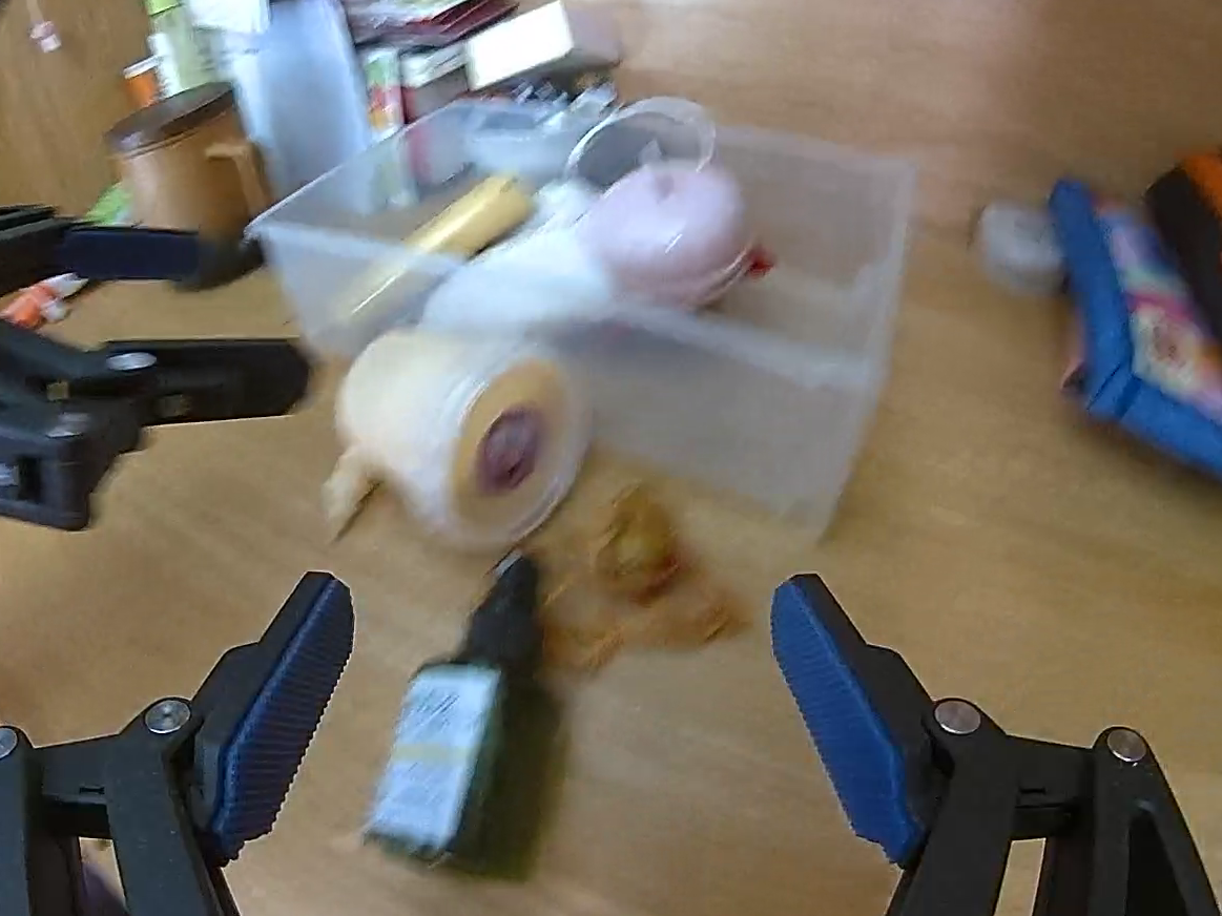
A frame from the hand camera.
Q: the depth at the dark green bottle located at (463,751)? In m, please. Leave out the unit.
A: 0.132
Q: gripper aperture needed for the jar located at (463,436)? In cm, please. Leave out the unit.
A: 6.3
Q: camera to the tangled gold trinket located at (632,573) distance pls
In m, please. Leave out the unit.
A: 0.196
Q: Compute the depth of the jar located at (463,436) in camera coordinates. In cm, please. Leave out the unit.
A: 18.4
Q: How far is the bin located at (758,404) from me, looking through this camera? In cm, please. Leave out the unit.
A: 18.4
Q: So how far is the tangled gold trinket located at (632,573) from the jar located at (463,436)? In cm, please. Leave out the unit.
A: 6.7
